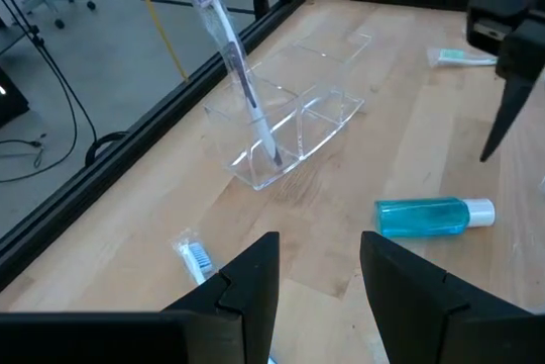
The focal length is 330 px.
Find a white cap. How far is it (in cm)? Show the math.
Position in the image: (479, 205)
Edge pixels: (469, 213), (495, 213)
Apparent size = 495 - 469 = 26 px
Real size ~ 2.1 cm
Depth = focal length * real size / apparent size = 330 * 2.1 / 26 = 26.7 cm
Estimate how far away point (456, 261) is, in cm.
25.0
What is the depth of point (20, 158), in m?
1.676
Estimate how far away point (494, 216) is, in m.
0.259
